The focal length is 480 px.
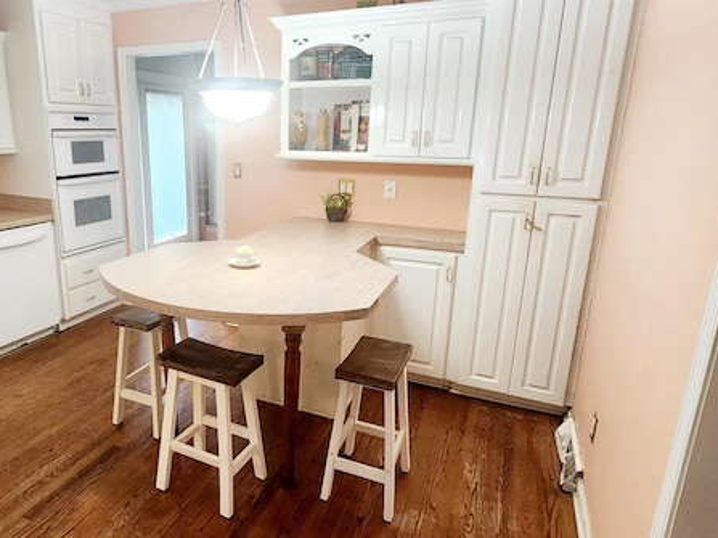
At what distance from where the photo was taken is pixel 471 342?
9.12 feet

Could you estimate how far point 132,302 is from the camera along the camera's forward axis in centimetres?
165

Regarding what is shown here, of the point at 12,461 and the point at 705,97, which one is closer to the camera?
the point at 705,97

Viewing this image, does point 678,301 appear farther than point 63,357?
No

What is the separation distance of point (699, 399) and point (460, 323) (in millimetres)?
1769

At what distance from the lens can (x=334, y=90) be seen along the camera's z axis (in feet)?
10.4

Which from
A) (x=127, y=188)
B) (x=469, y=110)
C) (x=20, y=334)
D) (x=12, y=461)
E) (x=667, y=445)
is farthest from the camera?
(x=127, y=188)

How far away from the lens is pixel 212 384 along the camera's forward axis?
1814 mm

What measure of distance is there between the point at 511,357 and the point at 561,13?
67.8 inches

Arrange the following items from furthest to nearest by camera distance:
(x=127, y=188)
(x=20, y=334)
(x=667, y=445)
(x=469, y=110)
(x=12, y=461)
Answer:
(x=127, y=188), (x=20, y=334), (x=469, y=110), (x=12, y=461), (x=667, y=445)

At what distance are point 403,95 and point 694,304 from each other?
6.55ft

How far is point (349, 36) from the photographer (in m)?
2.80

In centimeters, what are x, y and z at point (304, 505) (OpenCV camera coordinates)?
(-23, 97, 198)

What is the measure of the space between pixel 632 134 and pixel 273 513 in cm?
218

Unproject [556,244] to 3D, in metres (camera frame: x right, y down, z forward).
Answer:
(1.00, -0.12, 2.52)

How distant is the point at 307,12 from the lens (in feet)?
10.2

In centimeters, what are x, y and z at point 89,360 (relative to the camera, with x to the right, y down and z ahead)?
(-179, 61, 310)

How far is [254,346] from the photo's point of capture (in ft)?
8.42

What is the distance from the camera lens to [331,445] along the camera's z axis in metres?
1.92

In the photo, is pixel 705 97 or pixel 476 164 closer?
pixel 705 97

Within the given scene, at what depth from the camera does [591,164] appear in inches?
94.0

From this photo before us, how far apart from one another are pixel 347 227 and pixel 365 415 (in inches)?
45.5

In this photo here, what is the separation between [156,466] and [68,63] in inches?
111
